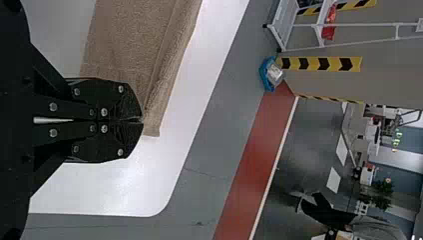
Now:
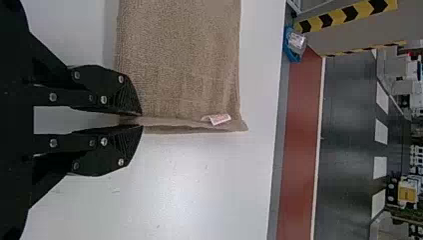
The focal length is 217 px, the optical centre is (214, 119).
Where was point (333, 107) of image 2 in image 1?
[295, 144]
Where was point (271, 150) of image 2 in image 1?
[193, 133]
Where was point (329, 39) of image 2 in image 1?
[303, 81]
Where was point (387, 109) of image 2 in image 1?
[344, 161]
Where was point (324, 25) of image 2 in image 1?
[301, 67]
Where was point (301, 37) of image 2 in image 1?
[280, 71]
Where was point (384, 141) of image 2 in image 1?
[335, 189]
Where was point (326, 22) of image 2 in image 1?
[303, 65]
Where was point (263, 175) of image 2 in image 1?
[179, 149]
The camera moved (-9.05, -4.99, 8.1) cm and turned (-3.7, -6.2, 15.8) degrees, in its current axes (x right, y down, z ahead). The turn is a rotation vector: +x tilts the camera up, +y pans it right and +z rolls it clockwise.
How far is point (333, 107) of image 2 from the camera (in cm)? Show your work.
Same point in image 1: (295, 144)
Lens distortion: small
Without the rotation = (295, 144) rotated by (3.7, 6.2, -15.8) degrees = (325, 104)
Disparity in x = 325 - 333 = -8 px, too small to triangulate
Depth by eye ≈ 310.5 cm
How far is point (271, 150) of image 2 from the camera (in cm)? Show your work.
Same point in image 1: (193, 133)
Lens distortion: small
Without the rotation = (193, 133) rotated by (3.7, 6.2, -15.8) degrees = (219, 121)
Disparity in x = 219 - 271 = -52 px
Pixels from centre = 219 - 214 = 5 px
Depth = (focal length * move right - pixels from centre * move ahead) / disparity = (217 * (-9.05) - 5 * 8.1) / (-52) = (-1963.85 - 40.5) / (-52) = -2004.35 / (-52) = 38.5 cm
